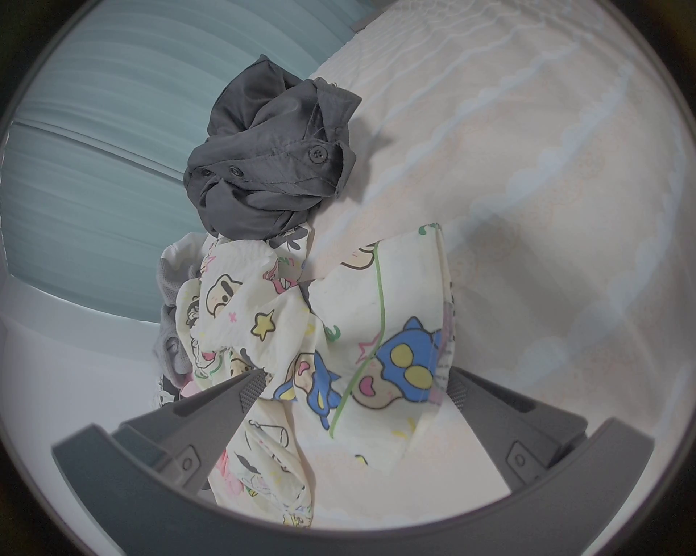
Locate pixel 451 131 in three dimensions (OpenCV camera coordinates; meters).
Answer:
(0.077, -0.109, 0.105)

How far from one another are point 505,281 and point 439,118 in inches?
5.43

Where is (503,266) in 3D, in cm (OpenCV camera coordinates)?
(7.5, -0.5, 7.4)

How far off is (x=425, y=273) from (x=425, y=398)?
65mm

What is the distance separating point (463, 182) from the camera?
0.309 feet

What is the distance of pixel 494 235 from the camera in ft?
0.259

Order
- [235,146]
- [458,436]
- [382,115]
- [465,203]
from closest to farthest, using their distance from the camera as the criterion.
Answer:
1. [458,436]
2. [465,203]
3. [235,146]
4. [382,115]

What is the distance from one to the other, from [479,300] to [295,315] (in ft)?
0.372

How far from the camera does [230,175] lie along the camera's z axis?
13.1cm

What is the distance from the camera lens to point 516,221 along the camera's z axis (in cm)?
7.2

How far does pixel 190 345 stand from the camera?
16.2cm

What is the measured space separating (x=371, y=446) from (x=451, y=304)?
8.3cm

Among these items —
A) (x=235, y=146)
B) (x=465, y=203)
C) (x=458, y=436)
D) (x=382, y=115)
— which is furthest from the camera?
(x=382, y=115)

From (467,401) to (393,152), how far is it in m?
0.175

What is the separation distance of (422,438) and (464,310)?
7.3cm

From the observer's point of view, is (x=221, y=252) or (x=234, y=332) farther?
(x=221, y=252)

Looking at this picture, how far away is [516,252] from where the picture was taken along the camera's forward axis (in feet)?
0.232

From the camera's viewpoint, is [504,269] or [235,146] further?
[235,146]

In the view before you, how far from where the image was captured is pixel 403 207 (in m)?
0.120

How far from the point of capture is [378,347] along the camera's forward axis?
0.102m

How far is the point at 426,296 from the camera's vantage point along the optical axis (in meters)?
0.097

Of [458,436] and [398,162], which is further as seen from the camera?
[398,162]

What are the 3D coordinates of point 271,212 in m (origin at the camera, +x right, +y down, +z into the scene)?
(-0.063, -0.055, 0.145)
